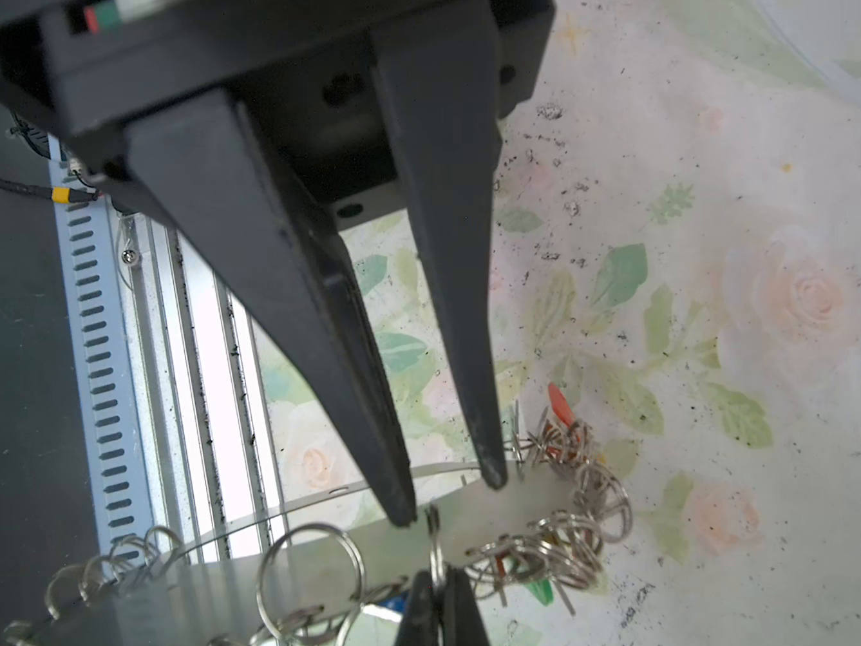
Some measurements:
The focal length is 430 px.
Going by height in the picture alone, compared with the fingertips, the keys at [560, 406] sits higher.
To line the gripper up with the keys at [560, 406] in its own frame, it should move 8.3 cm to the right and 7.6 cm down.
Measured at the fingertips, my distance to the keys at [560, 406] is 21.2 cm.
